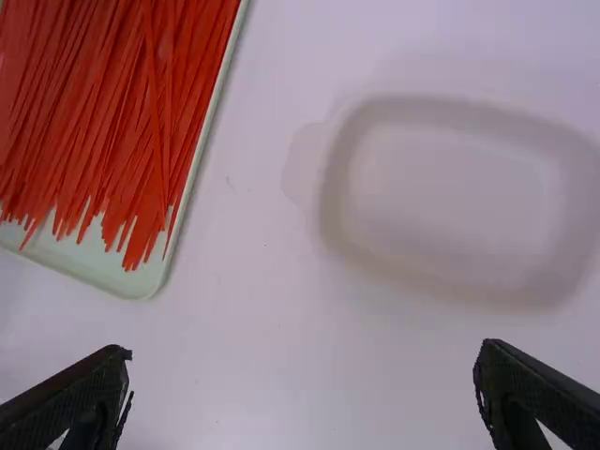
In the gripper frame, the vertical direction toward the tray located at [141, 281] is down.
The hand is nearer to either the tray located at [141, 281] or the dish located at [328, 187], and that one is the dish.
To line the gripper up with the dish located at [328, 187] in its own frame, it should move 0.8 inches to the right and 1.1 inches down.
